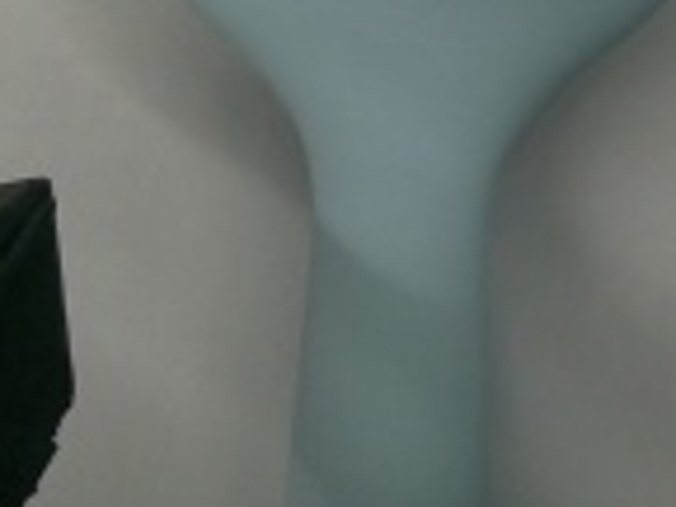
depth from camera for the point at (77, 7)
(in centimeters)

14.2 centimeters

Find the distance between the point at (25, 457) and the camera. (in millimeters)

85 millimeters

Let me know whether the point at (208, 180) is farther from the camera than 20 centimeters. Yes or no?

no

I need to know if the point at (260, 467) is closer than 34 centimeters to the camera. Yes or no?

yes

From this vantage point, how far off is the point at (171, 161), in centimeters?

14.4 centimeters

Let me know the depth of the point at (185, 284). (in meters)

0.146 meters

